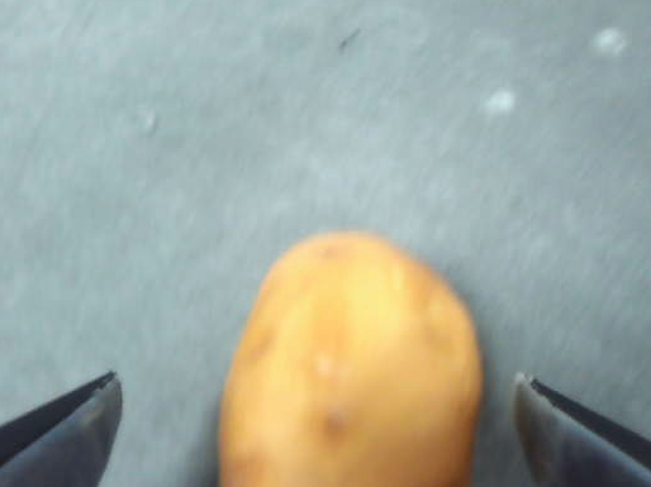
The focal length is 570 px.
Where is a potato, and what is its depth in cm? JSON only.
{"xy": [352, 396], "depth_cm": 11.2}
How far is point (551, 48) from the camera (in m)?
0.255
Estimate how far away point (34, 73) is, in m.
0.242
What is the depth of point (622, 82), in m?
0.243
